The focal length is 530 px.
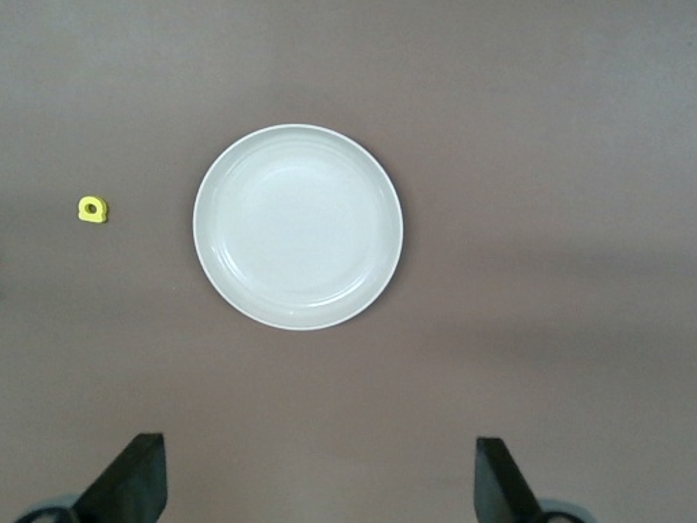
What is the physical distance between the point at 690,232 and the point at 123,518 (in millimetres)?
551

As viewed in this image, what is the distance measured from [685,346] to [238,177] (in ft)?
1.59

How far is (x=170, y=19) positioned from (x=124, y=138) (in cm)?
11.9

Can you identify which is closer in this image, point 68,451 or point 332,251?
point 332,251

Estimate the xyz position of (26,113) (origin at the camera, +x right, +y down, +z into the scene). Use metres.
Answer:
(-0.310, -0.143, 0.509)

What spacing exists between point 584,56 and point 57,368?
62.1 centimetres

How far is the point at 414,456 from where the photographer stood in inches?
22.81

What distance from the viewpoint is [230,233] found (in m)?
0.52

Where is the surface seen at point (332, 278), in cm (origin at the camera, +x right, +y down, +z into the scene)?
(-1.5, 1.7, 53.0)

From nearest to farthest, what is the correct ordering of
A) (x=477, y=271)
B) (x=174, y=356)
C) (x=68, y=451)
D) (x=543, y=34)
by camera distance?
(x=543, y=34) → (x=477, y=271) → (x=174, y=356) → (x=68, y=451)

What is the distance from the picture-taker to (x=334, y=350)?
55.4cm

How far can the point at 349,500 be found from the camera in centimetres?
59.8

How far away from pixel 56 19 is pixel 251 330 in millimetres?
346

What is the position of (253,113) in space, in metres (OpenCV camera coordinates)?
(-0.089, -0.140, 0.499)

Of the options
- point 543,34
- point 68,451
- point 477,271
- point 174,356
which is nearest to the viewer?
point 543,34

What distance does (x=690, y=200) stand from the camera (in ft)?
1.63

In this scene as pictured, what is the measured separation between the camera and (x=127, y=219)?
1.742 ft

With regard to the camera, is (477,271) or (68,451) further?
(68,451)

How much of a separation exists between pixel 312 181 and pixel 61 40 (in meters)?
0.27

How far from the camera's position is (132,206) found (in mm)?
527

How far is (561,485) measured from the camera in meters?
0.58

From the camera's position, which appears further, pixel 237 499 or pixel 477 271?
pixel 237 499

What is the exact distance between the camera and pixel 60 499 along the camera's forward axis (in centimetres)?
61.8
